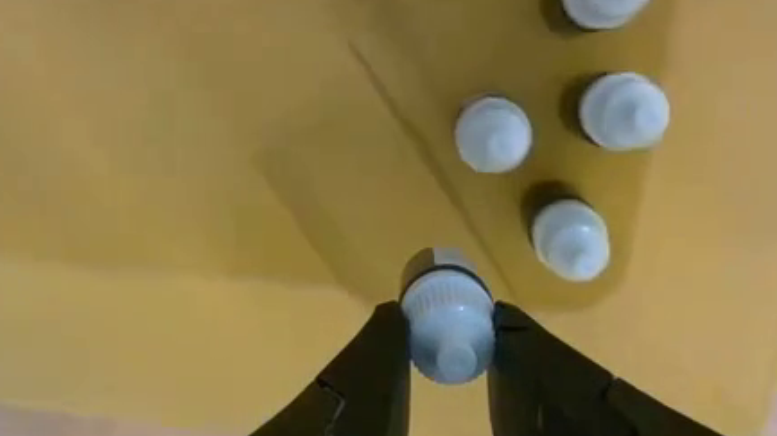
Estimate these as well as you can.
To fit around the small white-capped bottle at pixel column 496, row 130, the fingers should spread 0.7 in.
